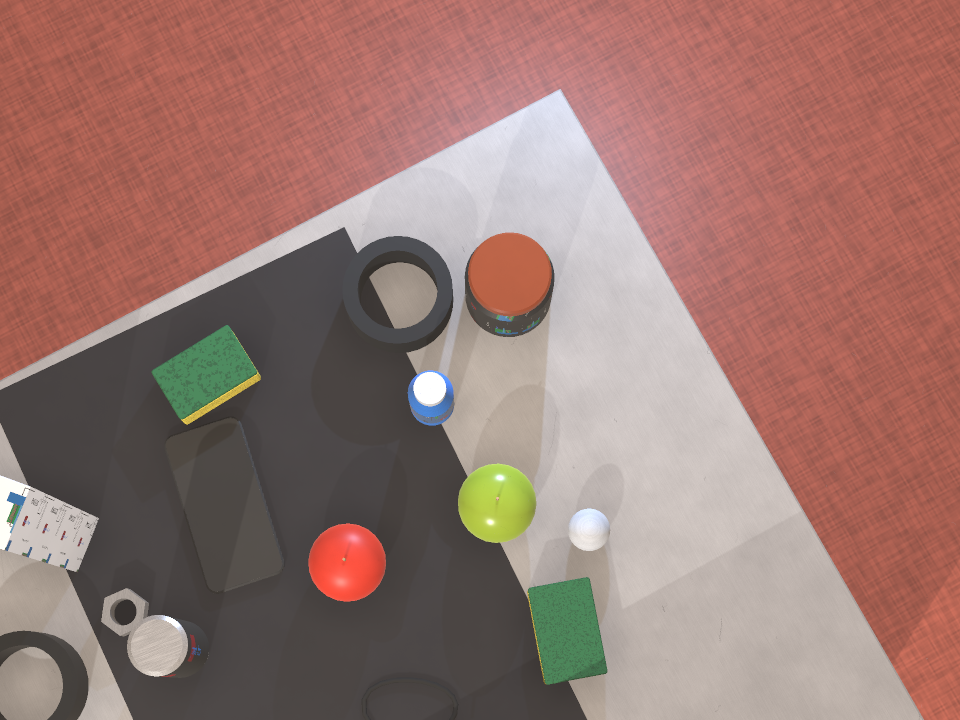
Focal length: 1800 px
how about point [502, 266], is it farther than 2 meters from the camera
Write 1 for yes and 0 for no.
=> 0
I'd like the distance from the camera to the jar at [509, 284]. Answer in m. Roughly is fine.
=> About 1.7 meters from the camera.
Estimate depth: point [941, 143]. Answer in m. Roughly is fine.
=> That's 2.6 meters.
Looking at this photo, would you say the bottle at [431, 397] is nearer to the camera than point [447, 81]? Write 1 for yes and 0 for no.
=> 1
Pick the farther one: point [155, 278] or the can at [167, 647].
=> Point [155, 278] is more distant.
Range to the sponge at [567, 631] in m? Roughly is fine.
=> Roughly 1.7 meters from the viewpoint.
Along the viewing direction, how far away is point [381, 253] in m? Roughly is fine.
=> I'd estimate 1.7 meters.
From this vantage point, how far off is point [245, 360] in m? Roughly is fine.
=> I'd say 1.7 meters.
